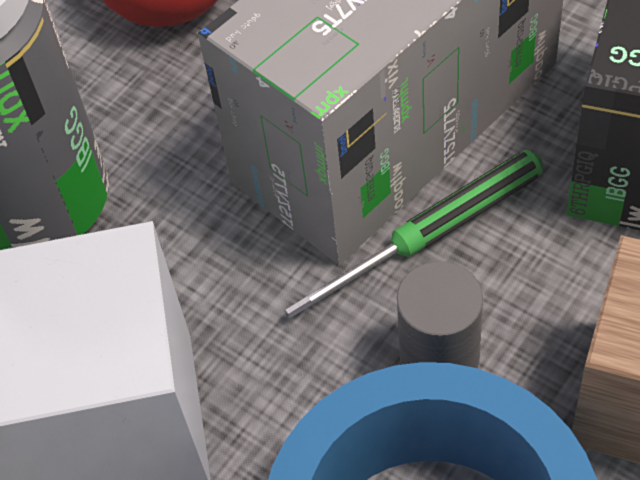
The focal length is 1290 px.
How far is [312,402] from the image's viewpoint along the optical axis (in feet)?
1.523

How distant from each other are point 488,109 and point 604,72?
84 millimetres

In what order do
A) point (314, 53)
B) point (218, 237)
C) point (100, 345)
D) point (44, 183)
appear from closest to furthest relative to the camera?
point (100, 345), point (314, 53), point (44, 183), point (218, 237)

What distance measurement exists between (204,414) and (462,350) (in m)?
0.097

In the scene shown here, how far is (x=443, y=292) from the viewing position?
0.436 meters

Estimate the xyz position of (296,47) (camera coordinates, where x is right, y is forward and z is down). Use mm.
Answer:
(-8, 438, -65)

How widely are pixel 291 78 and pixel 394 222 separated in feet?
0.313

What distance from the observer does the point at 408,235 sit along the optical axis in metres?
0.486

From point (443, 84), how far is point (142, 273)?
0.452ft

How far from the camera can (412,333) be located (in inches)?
17.07

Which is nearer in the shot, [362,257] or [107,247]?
[107,247]

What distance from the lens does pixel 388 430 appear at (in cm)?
42.3

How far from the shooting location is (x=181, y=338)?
44.2cm

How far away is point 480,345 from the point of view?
0.461m

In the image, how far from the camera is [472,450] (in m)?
0.433

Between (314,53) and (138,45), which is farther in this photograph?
(138,45)

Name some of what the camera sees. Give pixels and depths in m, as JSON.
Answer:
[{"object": "cylinder", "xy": [440, 315], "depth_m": 0.431}]

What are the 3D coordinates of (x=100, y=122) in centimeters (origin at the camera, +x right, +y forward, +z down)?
(-9.2, 54.3, -4.9)
